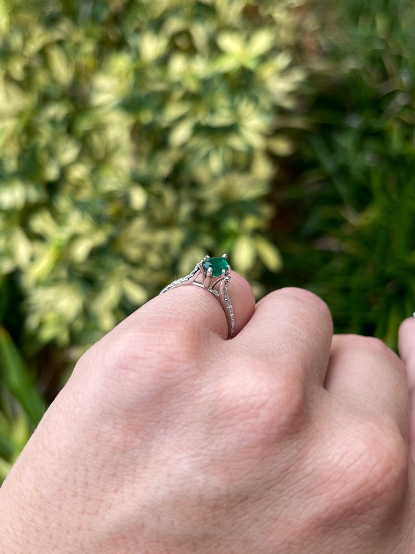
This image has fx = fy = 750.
Find the distance between the silver ring at (211, 282) and the camera. [centimetres]
Answer:
About 15.8 cm.
